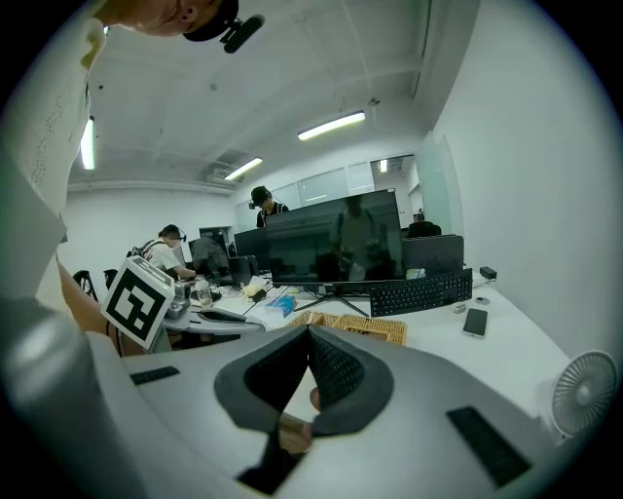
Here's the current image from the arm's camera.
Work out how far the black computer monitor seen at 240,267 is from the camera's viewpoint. About 41.4 inches.
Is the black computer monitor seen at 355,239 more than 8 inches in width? Yes.
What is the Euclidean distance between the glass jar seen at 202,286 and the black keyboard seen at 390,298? About 39.3 inches.
